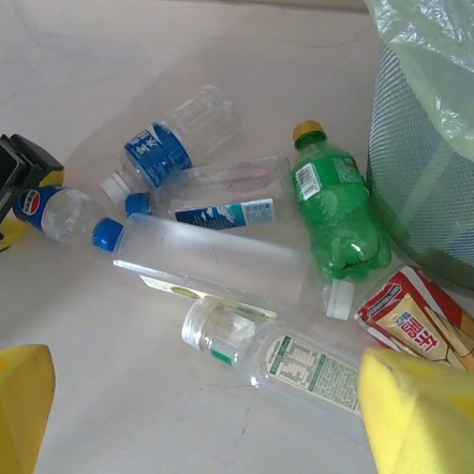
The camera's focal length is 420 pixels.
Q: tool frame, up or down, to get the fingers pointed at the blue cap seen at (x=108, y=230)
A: You'd move down.
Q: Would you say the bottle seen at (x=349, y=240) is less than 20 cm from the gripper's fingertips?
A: Nope.
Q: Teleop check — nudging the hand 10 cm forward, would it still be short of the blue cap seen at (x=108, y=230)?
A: Yep.
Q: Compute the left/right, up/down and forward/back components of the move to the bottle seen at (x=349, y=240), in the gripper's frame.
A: Move the gripper 11.6 cm to the right, 9.7 cm down and 22.5 cm forward.
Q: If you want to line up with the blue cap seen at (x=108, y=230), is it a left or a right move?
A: For the blue cap seen at (x=108, y=230), it's left.
